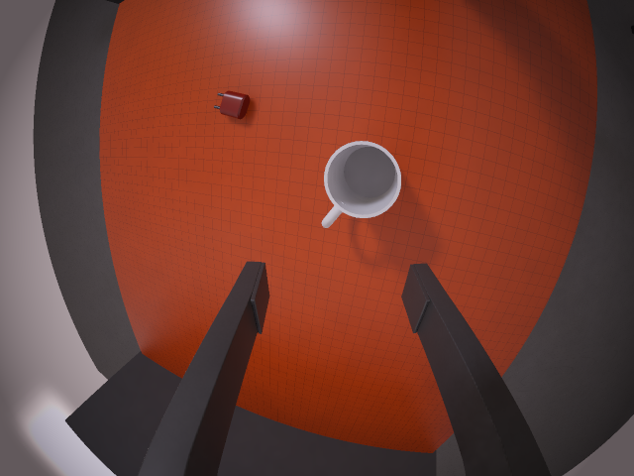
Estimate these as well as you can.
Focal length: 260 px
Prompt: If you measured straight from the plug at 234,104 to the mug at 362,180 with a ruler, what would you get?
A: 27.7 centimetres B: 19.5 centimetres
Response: B

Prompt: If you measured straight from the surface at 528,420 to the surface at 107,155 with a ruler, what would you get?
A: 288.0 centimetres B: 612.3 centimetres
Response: A

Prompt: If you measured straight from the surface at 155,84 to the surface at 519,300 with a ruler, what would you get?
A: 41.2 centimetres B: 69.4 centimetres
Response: B

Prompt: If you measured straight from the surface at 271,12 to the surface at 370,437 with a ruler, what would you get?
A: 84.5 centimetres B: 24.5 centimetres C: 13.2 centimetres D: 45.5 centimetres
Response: A

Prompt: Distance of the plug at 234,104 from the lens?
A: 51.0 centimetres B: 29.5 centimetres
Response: B

